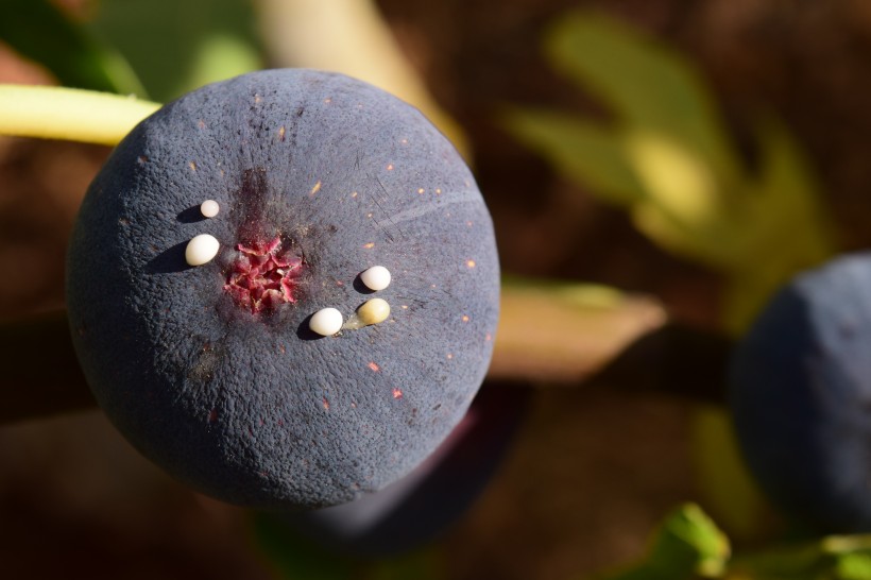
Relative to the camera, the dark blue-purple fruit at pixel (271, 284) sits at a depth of 14.4 cm.
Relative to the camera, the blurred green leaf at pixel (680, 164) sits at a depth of 26.4 cm.
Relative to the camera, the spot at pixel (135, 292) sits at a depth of 14.3 cm.
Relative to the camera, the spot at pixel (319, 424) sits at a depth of 14.5 cm.
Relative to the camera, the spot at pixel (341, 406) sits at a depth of 14.4 cm.
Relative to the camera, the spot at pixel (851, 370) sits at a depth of 17.9 cm.
